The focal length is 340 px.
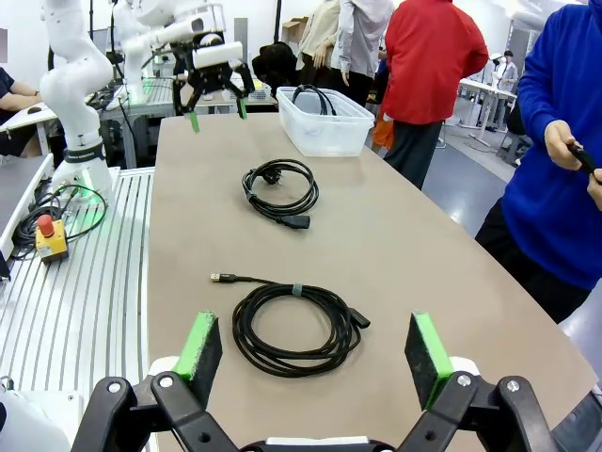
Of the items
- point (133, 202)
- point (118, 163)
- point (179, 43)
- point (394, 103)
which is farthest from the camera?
point (118, 163)

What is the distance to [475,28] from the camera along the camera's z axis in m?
1.439

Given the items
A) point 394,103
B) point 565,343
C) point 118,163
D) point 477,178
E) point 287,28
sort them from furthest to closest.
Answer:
1. point 287,28
2. point 477,178
3. point 118,163
4. point 394,103
5. point 565,343

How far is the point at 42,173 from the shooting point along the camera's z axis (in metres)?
0.876

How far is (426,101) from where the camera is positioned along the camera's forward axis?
5.350 ft

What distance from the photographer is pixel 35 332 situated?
1.599 feet

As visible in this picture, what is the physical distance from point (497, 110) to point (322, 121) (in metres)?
5.073

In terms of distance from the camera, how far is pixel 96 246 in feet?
2.347

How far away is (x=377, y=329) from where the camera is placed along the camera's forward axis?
429 millimetres

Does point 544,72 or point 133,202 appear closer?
point 544,72

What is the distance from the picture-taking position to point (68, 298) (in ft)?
1.888

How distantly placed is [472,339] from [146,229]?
29.38 inches

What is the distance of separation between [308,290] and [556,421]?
1.292ft

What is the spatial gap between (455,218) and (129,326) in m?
2.451

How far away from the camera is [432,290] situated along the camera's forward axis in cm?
49.8

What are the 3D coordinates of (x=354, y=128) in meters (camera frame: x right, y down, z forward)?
(0.128, -0.263, 0.827)

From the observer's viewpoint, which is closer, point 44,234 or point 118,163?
point 44,234

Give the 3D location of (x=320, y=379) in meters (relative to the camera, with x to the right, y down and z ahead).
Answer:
(0.019, 0.165, 0.360)

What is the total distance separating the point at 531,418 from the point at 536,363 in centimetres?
42.8

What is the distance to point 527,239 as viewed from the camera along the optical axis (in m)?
0.687

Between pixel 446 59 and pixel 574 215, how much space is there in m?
1.289

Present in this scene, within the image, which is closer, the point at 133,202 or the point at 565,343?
the point at 565,343

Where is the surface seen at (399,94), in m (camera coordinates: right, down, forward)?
(0.514, -0.740, 1.674)
